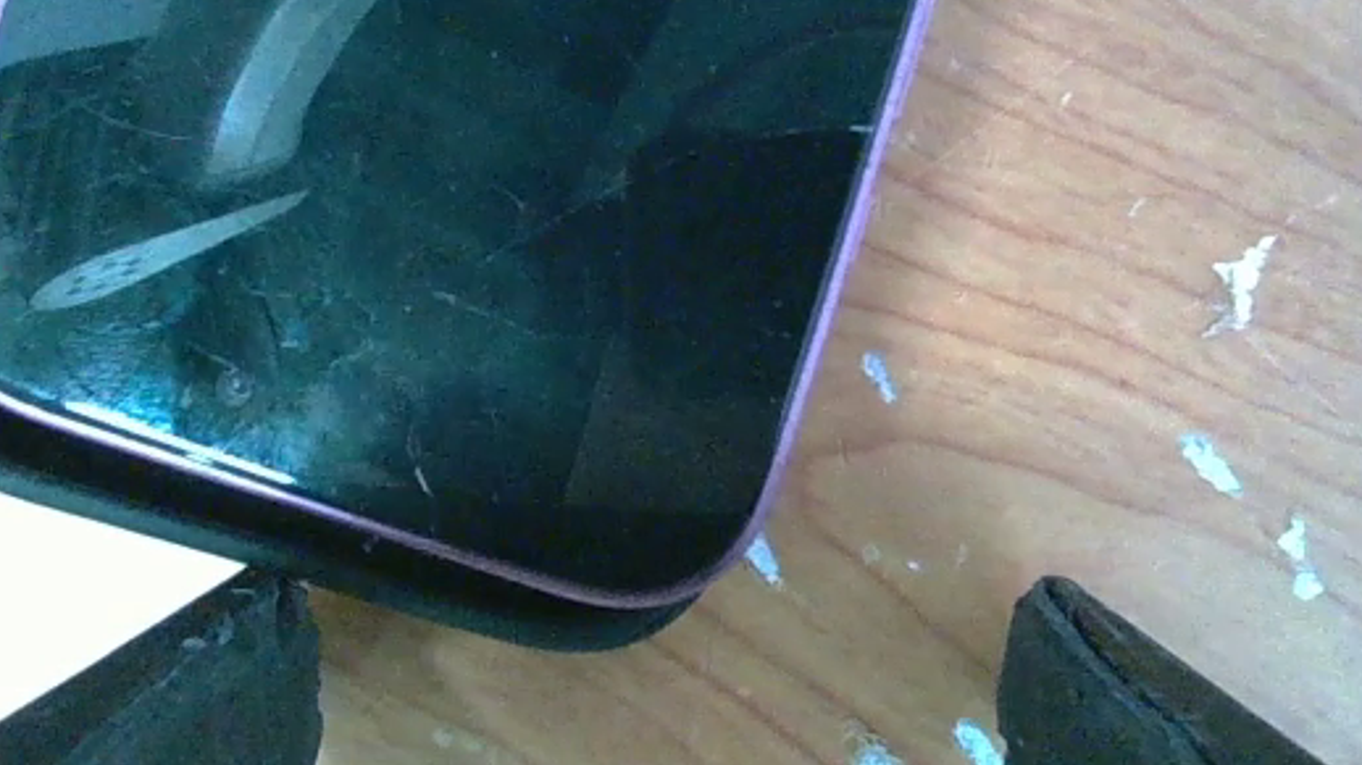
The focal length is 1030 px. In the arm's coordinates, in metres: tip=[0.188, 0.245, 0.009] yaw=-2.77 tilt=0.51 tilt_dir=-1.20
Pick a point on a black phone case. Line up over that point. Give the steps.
Black phone case: pixel (27, 461)
Going straight down, the gripper lands at: (669, 610)
Offset right in the image: about -0.055 m
Offset up in the image: about 0.017 m
Image right, in the arm's axes = (cos(yaw), sin(yaw)) = (cos(-2.77), sin(-2.77)) = (-0.932, -0.363)
Image up, in the arm's axes = (-sin(yaw), cos(yaw)) = (0.363, -0.932)
Move = offset right * image right + offset up * image up = -0.055 * (-0.932, -0.363) + 0.017 * (0.363, -0.932) = (0.057, 0.004) m
Target = tip + move = (0.188, 0.245) + (0.057, 0.004) = (0.245, 0.249) m
Distance to move = sqrt(0.057^2 + 0.004^2) = 0.057 m
Lined up before the move (within 0.02 m)? 0.057 >= 0.02, so no
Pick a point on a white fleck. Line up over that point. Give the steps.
White fleck: pixel (1200, 450)
Going straight down, the gripper lands at: (669, 610)
Offset right in the image: about 0.051 m
Offset up in the image: about 0.015 m
Image right, in the arm's axes = (cos(yaw), sin(yaw)) = (cos(-2.77), sin(-2.77)) = (-0.932, -0.363)
Image up, in the arm's axes = (-sin(yaw), cos(yaw)) = (0.363, -0.932)
Move = offset right * image right + offset up * image up = 0.051 * (-0.932, -0.363) + 0.015 * (0.363, -0.932) = (-0.042, -0.032) m
Target = tip + move = (0.188, 0.245) + (-0.042, -0.032) = (0.146, 0.213) m
Distance to move = sqrt((-0.042)^2 + (-0.032)^2) = 0.053 m
Lined up before the move (within 0.02 m)? 0.053 >= 0.02, so no
